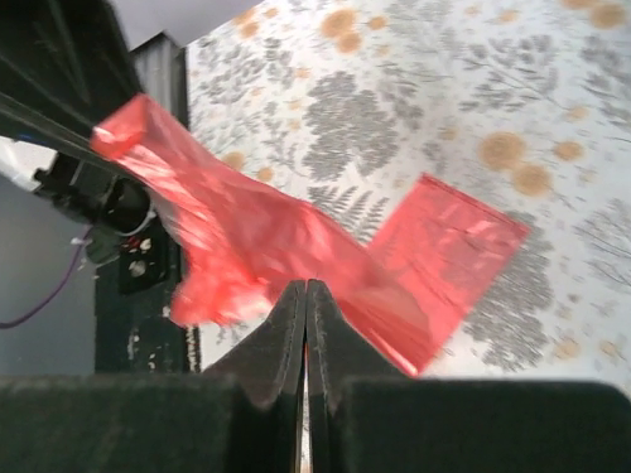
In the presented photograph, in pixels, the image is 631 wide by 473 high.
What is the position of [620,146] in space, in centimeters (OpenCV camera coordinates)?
(24.6, -7.3, 39.8)

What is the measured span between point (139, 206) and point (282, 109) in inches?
8.04

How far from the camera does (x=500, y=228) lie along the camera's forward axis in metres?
0.42

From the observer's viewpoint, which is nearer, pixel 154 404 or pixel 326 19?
pixel 154 404

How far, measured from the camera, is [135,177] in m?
0.17

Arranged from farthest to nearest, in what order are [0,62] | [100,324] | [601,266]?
[100,324] > [601,266] > [0,62]

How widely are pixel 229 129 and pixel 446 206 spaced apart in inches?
11.82

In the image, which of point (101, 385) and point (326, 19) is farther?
point (326, 19)

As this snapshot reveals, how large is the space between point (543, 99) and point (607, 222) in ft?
0.43

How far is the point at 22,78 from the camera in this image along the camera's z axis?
0.15 meters

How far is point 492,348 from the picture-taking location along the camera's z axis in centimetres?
38.3

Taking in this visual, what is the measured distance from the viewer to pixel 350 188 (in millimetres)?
499

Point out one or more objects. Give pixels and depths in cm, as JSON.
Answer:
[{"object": "bag", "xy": [288, 236], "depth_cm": 19.4}]

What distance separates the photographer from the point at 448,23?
20.65 inches

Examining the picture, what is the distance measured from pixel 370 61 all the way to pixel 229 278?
0.45 meters

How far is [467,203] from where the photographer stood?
438 millimetres

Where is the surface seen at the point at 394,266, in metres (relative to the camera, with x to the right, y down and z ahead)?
(0.070, 0.027, 0.445)

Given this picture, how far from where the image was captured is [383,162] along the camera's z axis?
49.4cm
